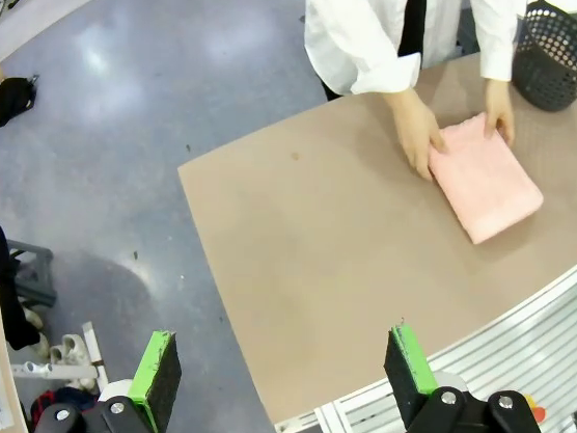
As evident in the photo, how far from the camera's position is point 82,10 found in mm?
2582

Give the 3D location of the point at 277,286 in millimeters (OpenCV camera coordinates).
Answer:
(-21, 136, 730)

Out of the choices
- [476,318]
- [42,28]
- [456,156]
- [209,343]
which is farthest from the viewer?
[42,28]

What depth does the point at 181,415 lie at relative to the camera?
1.455 m

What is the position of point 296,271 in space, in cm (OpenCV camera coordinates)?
(1.5, 10.8, 73.6)

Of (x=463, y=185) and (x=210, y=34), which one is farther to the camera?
(x=210, y=34)

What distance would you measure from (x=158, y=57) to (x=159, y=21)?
15.68 inches

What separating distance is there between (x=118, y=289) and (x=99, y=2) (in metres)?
2.498

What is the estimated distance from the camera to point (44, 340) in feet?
5.169

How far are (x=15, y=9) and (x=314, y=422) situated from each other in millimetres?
4705

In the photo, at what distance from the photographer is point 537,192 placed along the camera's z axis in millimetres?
667

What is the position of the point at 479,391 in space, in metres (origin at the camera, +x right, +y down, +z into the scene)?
(0.444, 0.399, 0.725)

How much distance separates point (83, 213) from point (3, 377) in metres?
1.144

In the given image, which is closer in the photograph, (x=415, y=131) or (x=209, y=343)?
(x=415, y=131)

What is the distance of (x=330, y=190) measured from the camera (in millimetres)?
787

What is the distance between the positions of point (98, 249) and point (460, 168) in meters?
1.720

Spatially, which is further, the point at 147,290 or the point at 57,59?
the point at 57,59

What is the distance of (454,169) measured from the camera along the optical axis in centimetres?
71.5

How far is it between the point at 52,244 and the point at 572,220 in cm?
227.5

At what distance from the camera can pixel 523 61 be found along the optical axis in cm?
73.7

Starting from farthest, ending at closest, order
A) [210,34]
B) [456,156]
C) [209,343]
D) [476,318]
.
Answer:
1. [210,34]
2. [209,343]
3. [456,156]
4. [476,318]

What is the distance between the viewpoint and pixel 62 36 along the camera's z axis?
8.158ft

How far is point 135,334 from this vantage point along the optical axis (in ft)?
5.247
